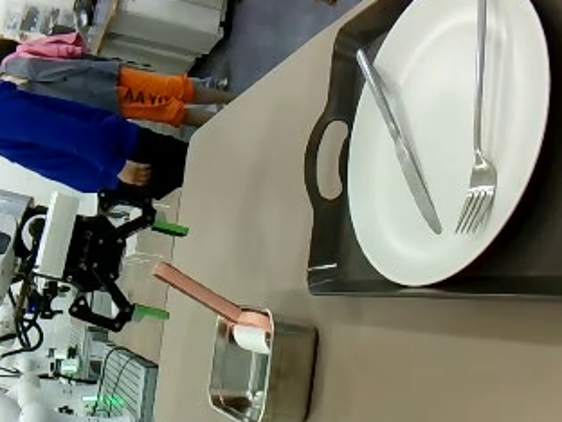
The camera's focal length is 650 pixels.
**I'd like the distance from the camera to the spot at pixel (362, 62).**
61.3 centimeters

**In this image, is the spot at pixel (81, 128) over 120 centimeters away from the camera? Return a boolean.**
true

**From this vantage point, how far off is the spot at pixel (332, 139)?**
71.0 centimeters

